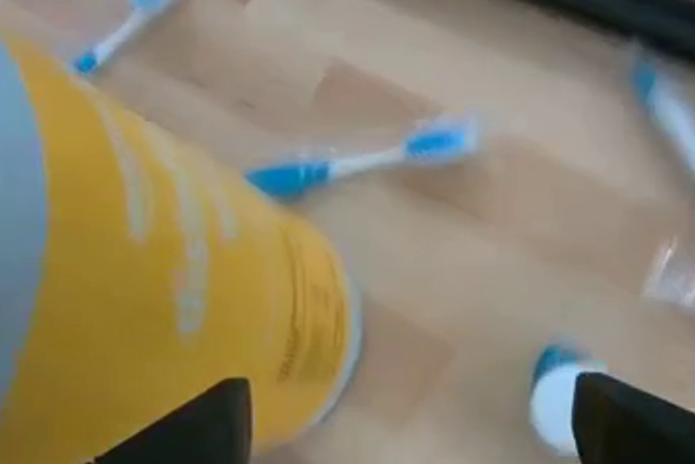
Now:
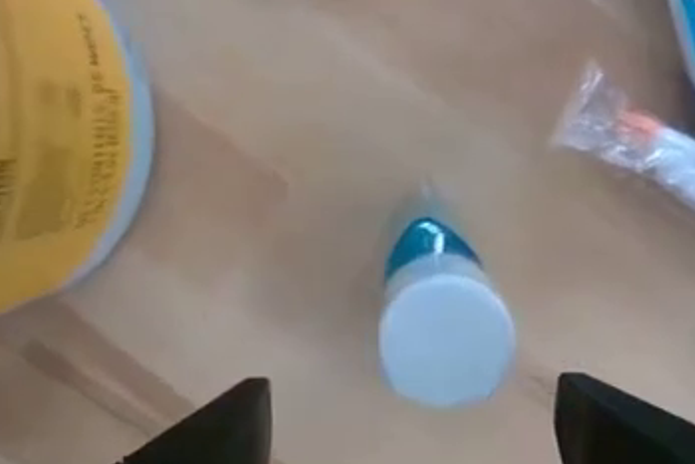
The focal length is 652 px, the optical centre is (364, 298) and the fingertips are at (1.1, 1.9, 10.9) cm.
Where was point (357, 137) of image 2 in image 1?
[501, 307]
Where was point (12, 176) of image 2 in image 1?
[301, 341]
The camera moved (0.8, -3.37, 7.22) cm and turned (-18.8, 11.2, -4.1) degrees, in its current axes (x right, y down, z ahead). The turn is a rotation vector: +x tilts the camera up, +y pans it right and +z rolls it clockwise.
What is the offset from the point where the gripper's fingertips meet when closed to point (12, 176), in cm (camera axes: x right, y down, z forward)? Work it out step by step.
In image 1: (301, 341)
Lens distortion: small
Without the rotation = (301, 341) rotated by (18.8, -11.2, 4.1) degrees = (167, 110)
Disparity in x = 167 − 12 = 155 px
Pixels from centre = 167 − 364 = -197 px
Depth = (focal length × move right − pixels from centre × move ahead) / disparity = (652 × 0.8 − (-197) × 7.22) / 155 = (521.6 − (-1422.34)) / 155 = 1943.94 / 155 = 12.5 cm
Right of the camera = (x − centre x) × depth / focal length = (12 − 364) × 12.5 / 652 = -6.7 cm
Down from the camera = (y − centre y) × depth / focal length = (176 − 298) × 12.5 / 652 = -2.3 cm
Offset = (right, down, depth) − fingertips = (-6.7, -2.3, 12.5) − (1.1, 1.9, 10.9) = (-7.8, -4.2, 1.6) cm
Between the fingers? no
